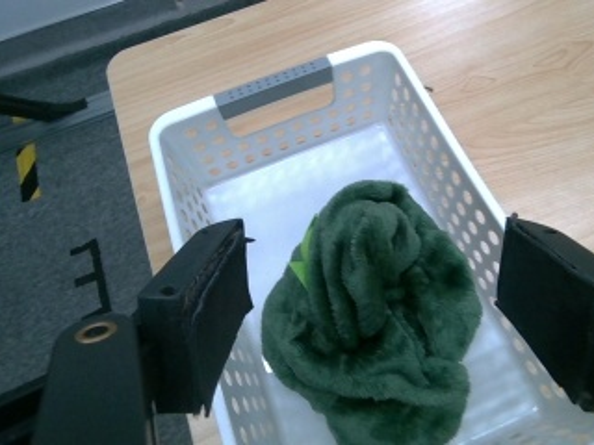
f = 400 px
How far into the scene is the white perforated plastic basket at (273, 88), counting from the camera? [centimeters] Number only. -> 26.7
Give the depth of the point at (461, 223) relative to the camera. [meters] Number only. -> 0.247
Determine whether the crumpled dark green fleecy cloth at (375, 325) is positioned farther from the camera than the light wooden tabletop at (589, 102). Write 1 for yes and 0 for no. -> 0
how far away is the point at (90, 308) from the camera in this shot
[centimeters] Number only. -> 95.8
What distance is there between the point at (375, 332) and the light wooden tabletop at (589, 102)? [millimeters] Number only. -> 279
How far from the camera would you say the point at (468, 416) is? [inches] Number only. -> 9.2
